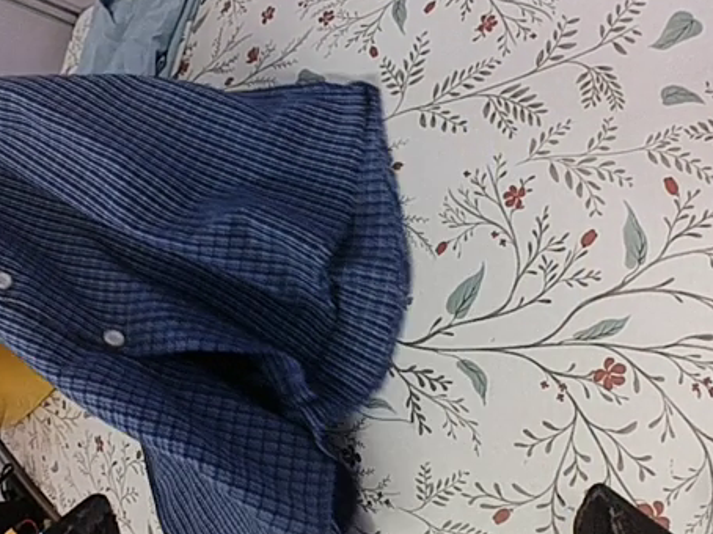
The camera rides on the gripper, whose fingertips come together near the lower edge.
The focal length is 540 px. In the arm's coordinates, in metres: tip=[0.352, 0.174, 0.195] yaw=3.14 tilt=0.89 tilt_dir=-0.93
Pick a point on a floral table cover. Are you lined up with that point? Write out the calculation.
Floral table cover: at (605, 58)
Spot straight below the gripper: (574, 422)
Error right in the picture ≈ 0.044 m
Error up in the picture ≈ 0.186 m
Picture right, in the arm's axes = (cos(yaw), sin(yaw)) = (cos(3.14), sin(3.14)) = (-1.000, 0.002)
Picture up, in the arm's axes = (-sin(yaw), cos(yaw)) = (-0.002, -1.000)
Move = error right × picture right + error up × picture up = 0.044 × (-1.000, 0.002) + 0.186 × (-0.002, -1.000) = (-0.044, -0.186) m
New position = tip + move = (0.352, 0.174) + (-0.044, -0.186) = (0.308, -0.012) m
Distance to move = √((-0.044)² + (-0.186)²) = 0.191 m
Lined up (within 0.02 m)? 0.191 ≥ 0.02, so no
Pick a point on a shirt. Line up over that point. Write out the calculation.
Shirt: at (186, 248)
Spot straight below the gripper: (574, 422)
Error right in the picture ≈ -0.182 m
Error up in the picture ≈ 0.102 m
Picture right, in the arm's axes = (cos(yaw), sin(yaw)) = (cos(3.14), sin(3.14)) = (-1.000, 0.002)
Picture up, in the arm's axes = (-sin(yaw), cos(yaw)) = (-0.002, -1.000)
Move = error right × picture right + error up × picture up = -0.182 × (-1.000, 0.002) + 0.102 × (-0.002, -1.000) = (0.182, -0.102) m
New position = tip + move = (0.352, 0.174) + (0.182, -0.102) = (0.534, 0.072) m
Distance to move = √(0.182² + (-0.102)²) = 0.209 m
Lined up before moving (within 0.02 m)? 0.209 ≥ 0.02, so no
